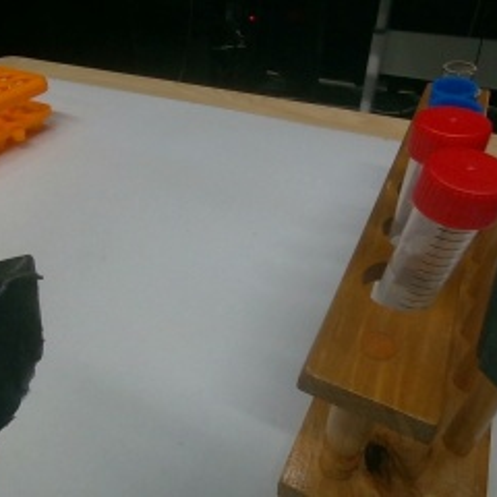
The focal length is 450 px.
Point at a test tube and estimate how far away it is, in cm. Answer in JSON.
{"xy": [464, 187], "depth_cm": 10.2}
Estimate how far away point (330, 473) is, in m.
0.166
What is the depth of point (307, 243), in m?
0.294
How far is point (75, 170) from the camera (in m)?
0.376
